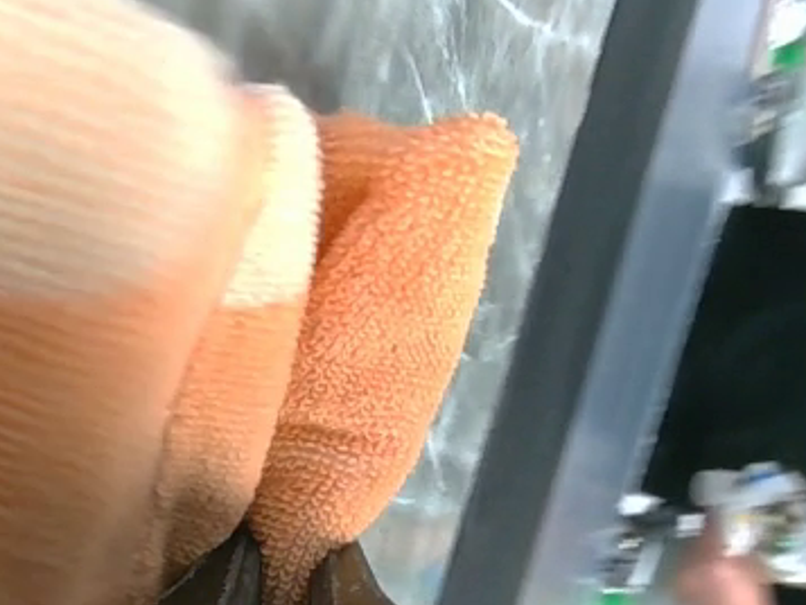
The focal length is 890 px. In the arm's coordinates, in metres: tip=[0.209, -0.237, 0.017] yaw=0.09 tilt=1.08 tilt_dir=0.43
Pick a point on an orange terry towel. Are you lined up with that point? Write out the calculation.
Orange terry towel: pixel (5, 301)
Spot straight below the gripper: (234, 510)
Offset right in the picture: about -0.045 m
Offset up in the picture: about 0.060 m
Picture right, in the arm's axes = (cos(yaw), sin(yaw)) = (cos(0.09), sin(0.09)) = (0.996, 0.090)
Picture up, in the arm's axes = (-sin(yaw), cos(yaw)) = (-0.090, 0.996)
Move = offset right * picture right + offset up * picture up = -0.045 * (0.996, 0.090) + 0.060 * (-0.090, 0.996) = (-0.050, 0.056) m
New position = tip + move = (0.209, -0.237) + (-0.050, 0.056) = (0.159, -0.181) m
Length of the move = sqrt((-0.050)^2 + 0.056^2) = 0.075 m
Lined up (within 0.02 m)? 0.075 >= 0.02, so no
